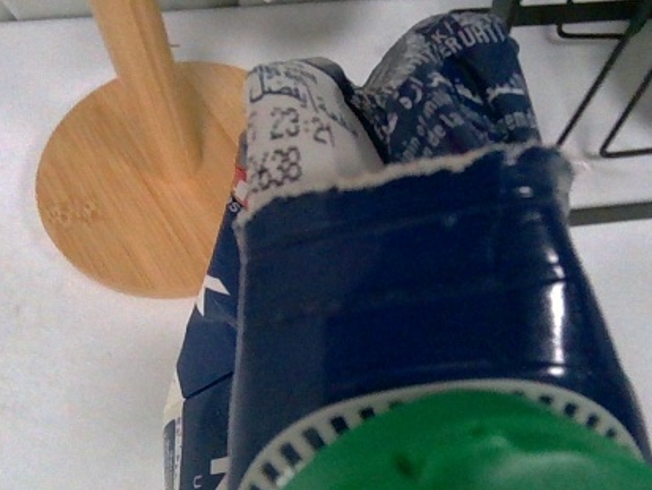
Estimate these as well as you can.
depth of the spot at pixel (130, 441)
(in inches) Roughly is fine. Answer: 9 in
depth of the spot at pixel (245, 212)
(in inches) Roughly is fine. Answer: 2 in
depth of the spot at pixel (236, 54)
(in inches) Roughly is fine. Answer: 13 in
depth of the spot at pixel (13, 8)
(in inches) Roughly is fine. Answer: 13 in
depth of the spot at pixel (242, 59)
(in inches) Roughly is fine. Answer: 13 in
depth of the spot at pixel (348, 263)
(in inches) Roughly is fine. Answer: 2 in
